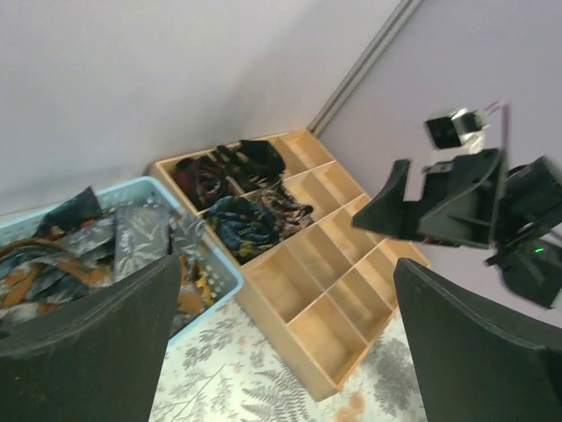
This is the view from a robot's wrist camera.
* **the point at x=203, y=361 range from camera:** 50.5cm.
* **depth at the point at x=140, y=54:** 44.2cm.
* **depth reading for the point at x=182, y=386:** 47.2cm.
